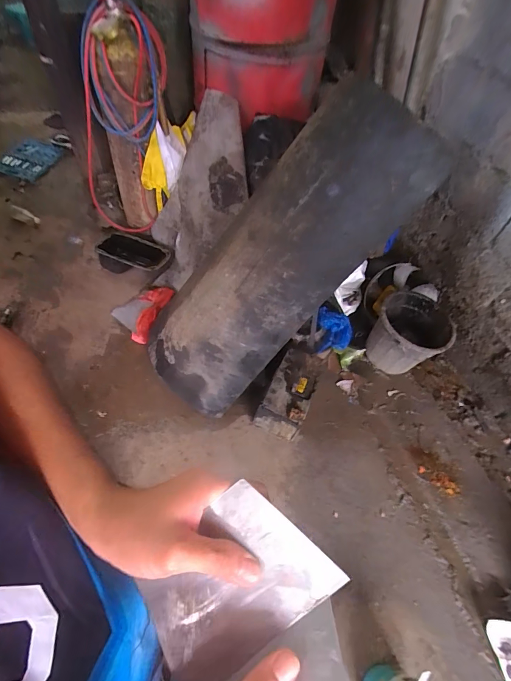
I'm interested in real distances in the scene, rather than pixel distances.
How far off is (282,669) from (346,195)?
0.855 meters

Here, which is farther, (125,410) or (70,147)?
(70,147)

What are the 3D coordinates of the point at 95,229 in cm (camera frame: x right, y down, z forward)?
(-84.3, -58.6, 184.0)

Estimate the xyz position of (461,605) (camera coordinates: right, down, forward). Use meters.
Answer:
(0.653, 0.840, 1.105)

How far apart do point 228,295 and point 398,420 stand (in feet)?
2.903

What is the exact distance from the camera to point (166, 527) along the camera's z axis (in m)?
0.240

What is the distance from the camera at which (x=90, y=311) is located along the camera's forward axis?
1564 mm

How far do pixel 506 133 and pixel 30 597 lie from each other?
1.512 metres

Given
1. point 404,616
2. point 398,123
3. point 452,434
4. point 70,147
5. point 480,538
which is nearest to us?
point 398,123

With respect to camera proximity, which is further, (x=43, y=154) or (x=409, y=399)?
(x=43, y=154)

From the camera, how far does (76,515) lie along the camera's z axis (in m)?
0.257

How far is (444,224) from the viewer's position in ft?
4.645

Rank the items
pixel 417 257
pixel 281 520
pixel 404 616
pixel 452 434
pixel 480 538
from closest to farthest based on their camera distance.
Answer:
pixel 281 520 → pixel 404 616 → pixel 480 538 → pixel 452 434 → pixel 417 257

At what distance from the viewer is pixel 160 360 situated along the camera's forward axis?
1.370m

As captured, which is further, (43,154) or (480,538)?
(43,154)

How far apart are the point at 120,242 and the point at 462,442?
5.966 ft

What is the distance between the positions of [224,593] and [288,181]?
3.004 feet

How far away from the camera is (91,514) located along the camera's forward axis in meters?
0.254

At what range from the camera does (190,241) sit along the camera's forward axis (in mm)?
1652

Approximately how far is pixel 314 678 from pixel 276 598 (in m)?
0.046

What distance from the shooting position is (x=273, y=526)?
255mm

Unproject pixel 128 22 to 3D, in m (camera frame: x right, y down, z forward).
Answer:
(-0.424, -1.058, 1.161)

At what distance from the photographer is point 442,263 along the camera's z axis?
1.487 metres
